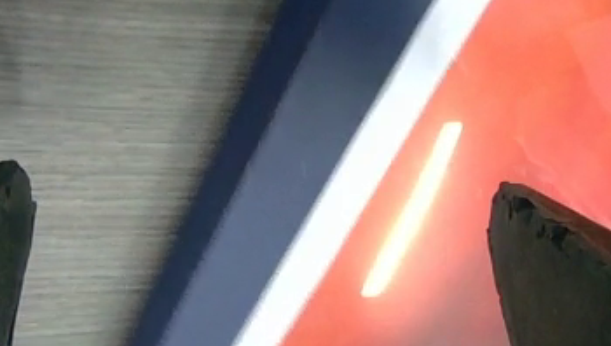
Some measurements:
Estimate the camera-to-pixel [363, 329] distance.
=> 24.9 cm
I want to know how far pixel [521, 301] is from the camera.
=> 13.3 cm
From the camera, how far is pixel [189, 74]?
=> 16.5 cm
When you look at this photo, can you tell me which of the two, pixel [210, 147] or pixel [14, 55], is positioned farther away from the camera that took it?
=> pixel [210, 147]
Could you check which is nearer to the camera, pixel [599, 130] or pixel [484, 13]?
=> pixel [484, 13]
